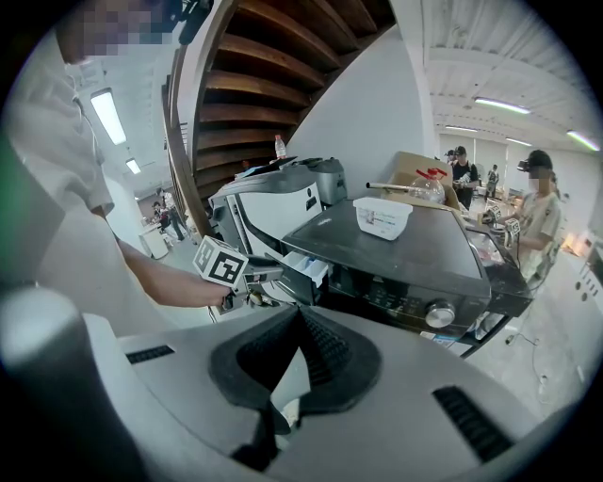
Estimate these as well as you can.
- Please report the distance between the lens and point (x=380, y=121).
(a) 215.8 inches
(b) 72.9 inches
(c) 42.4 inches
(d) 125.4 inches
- c
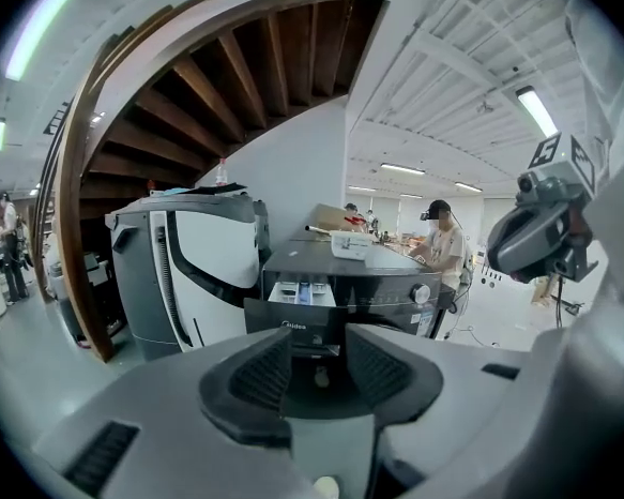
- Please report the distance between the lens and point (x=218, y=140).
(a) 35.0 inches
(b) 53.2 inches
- b
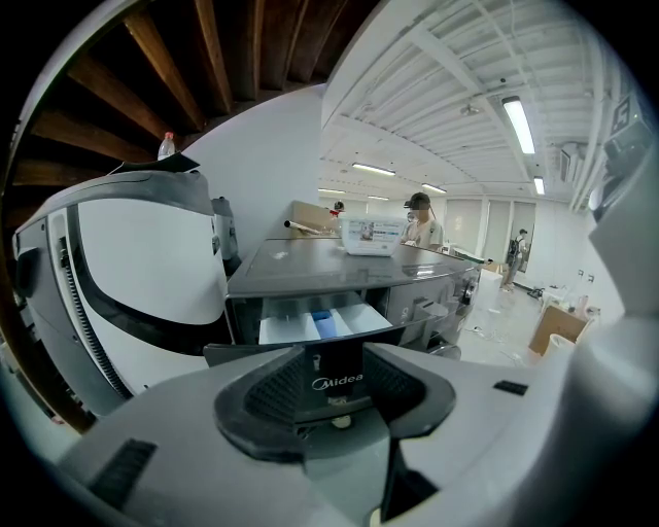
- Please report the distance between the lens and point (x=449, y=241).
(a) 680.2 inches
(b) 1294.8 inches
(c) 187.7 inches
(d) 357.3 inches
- c
